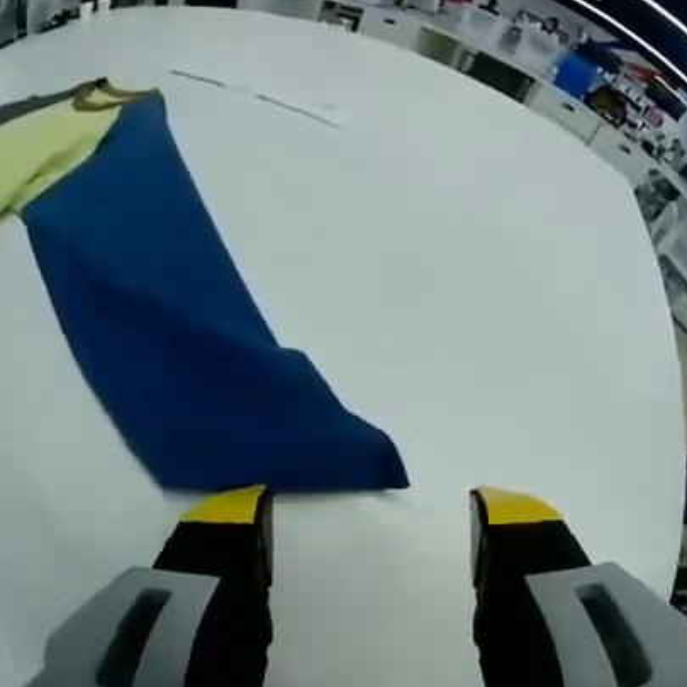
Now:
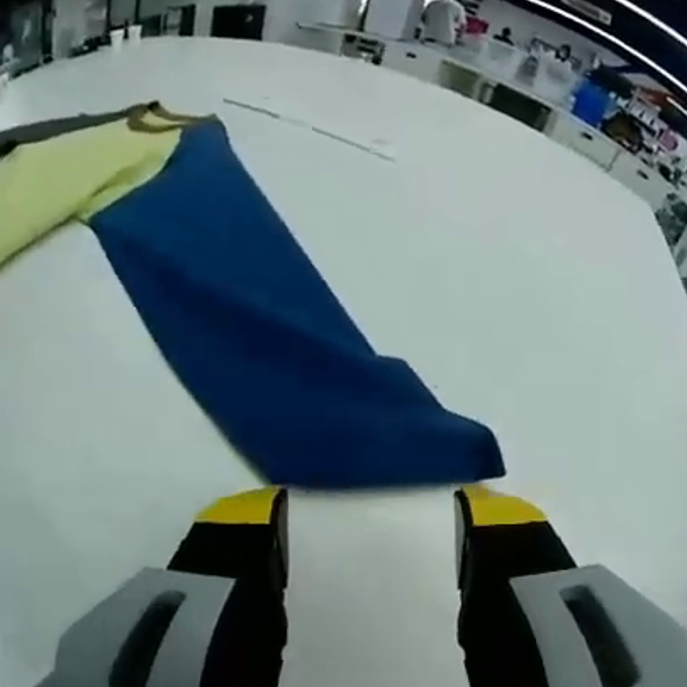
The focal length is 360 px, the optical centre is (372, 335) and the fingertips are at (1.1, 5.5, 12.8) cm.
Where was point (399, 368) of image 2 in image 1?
[298, 362]
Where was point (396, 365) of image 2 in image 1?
[295, 358]
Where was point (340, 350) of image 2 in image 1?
[241, 343]
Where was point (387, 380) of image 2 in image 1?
[291, 378]
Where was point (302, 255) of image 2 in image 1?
[217, 240]
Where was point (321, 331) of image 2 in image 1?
[224, 324]
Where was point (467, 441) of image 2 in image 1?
[367, 449]
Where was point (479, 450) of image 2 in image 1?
[379, 458]
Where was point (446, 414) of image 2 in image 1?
[347, 416]
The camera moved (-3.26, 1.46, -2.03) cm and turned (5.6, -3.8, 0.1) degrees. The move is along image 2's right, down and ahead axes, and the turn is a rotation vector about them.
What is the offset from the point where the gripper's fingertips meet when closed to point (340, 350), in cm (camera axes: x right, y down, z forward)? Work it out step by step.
Match in image 1: (241, 343)
Lens distortion: small
With the camera's turn undone = (241, 343) rotated by (-5.6, 3.8, -0.1) degrees = (267, 378)
Parallax in x = 267 - 340 = -73 px
Pixels from centre = 267 - 372 = -105 px
Depth = (focal length * move right - pixels from centre * move ahead) / parallax = (360 * (-3.26) - (-105) * (-2.03)) / (-73) = (-1173.6 - 213.15) / (-73) = -1386.75 / (-73) = 19.0 cm
Right of the camera = (x - centre x) * depth / focal length = (340 - 372) * 19.0 / 360 = -1.7 cm
Down from the camera = (y - centre y) * depth / focal length = (350 - 335) * 19.0 / 360 = 0.8 cm
From the fingertips = (right, down, depth) - fingertips = (-1.7, 0.8, 19.0) - (1.1, 5.5, 12.8) = (-2.8, -4.7, 6.2) cm
Between the fingers? no
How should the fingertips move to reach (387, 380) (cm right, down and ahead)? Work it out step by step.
Match in image 1: (291, 378)
Lens distortion: small
With the camera's turn undone = (291, 378) rotated by (-5.6, 3.8, -0.1) degrees = (315, 414)
Parallax in x = 315 - 387 = -72 px
Pixels from centre = 315 - 372 = -57 px
Depth = (focal length * move right - pixels from centre * move ahead) / parallax = (360 * (-3.26) - (-57) * (-2.03)) / (-72) = (-1173.6 - 115.71) / (-72) = -1289.31 / (-72) = 17.9 cm
Right of the camera = (x - centre x) * depth / focal length = (387 - 372) * 17.9 / 360 = 0.7 cm
Down from the camera = (y - centre y) * depth / focal length = (380 - 335) * 17.9 / 360 = 2.2 cm
From the fingertips = (right, down, depth) - fingertips = (0.7, 2.2, 17.9) - (1.1, 5.5, 12.8) = (-0.4, -3.3, 5.1) cm
Between the fingers? no
